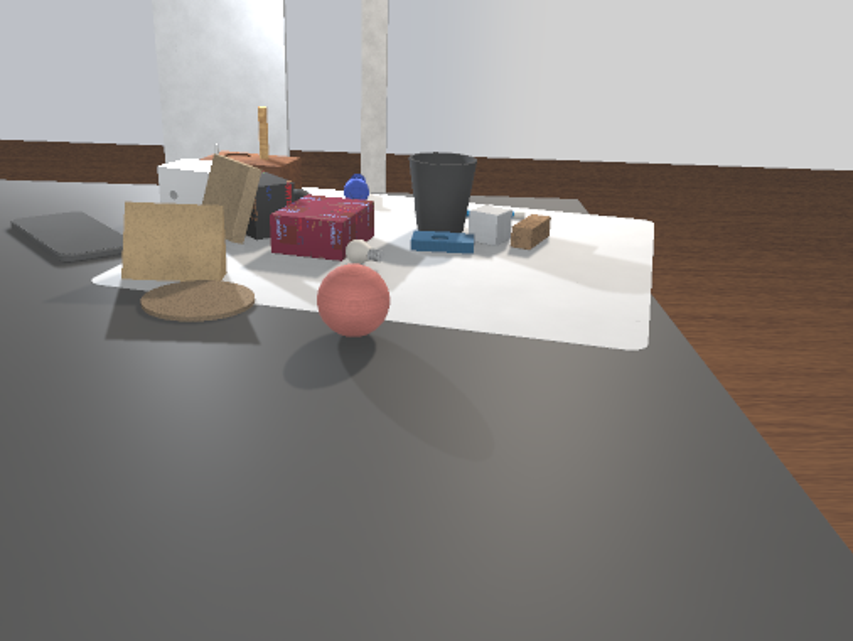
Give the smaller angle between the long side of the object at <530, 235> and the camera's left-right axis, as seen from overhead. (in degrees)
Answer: 65°.
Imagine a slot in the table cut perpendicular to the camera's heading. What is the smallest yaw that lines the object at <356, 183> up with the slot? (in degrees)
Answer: 88°.
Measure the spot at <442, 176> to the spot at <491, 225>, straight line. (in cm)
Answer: 7.5 cm.
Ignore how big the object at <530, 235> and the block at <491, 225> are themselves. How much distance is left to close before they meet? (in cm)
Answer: 1.0 cm.
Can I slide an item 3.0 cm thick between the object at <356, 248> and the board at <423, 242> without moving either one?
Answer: Yep.
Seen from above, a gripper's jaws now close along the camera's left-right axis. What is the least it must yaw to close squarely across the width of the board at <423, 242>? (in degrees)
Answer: 86°.
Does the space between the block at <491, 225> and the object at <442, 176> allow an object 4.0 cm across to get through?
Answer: Nope.
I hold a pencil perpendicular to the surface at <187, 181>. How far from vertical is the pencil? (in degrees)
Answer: 90°.
